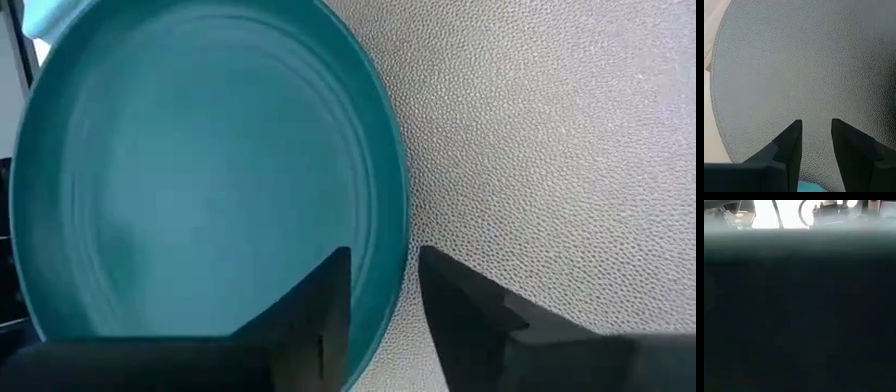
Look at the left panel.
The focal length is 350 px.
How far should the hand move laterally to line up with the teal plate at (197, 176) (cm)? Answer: left: 7.6 centimeters
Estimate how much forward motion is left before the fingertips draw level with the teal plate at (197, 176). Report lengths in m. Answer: 0.049 meters
